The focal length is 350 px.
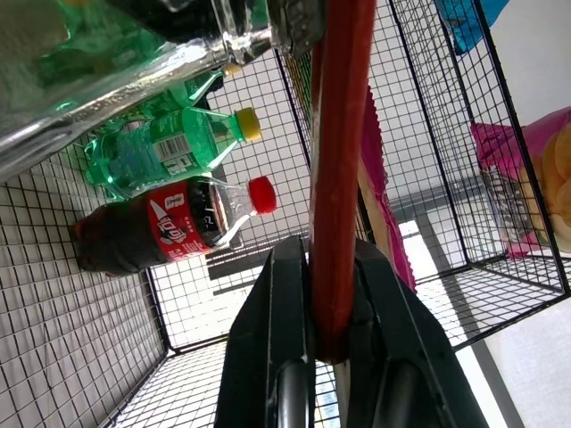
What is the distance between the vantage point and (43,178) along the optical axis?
25.7 cm

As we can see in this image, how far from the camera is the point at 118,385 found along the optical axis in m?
0.272

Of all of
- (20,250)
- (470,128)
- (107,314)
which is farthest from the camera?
(470,128)

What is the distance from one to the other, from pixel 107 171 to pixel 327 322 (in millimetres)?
301

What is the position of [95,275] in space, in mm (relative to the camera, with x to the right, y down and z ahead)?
(-155, 54, 291)

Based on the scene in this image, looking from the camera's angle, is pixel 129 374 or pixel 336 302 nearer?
pixel 336 302

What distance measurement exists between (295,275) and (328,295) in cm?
1.1

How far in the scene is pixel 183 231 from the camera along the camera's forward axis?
257 millimetres

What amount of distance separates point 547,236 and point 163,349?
0.384 meters

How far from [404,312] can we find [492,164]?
0.339m

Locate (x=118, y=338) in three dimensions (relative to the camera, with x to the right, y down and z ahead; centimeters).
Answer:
(-13.8, 10.8, 29.2)

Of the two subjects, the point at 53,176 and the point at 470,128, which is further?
the point at 470,128

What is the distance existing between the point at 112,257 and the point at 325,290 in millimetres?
235

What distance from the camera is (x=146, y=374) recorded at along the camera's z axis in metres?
0.322

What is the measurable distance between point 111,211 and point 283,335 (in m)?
0.251

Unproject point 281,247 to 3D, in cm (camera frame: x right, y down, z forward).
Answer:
(0.0, 0.9, 8.5)

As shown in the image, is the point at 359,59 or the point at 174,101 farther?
the point at 174,101

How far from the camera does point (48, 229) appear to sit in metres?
0.248

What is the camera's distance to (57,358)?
0.708 feet

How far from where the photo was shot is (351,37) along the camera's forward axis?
0.056 metres

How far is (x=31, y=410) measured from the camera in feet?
0.617

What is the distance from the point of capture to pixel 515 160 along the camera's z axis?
303 millimetres

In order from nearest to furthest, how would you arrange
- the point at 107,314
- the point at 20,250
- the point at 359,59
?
the point at 359,59, the point at 20,250, the point at 107,314
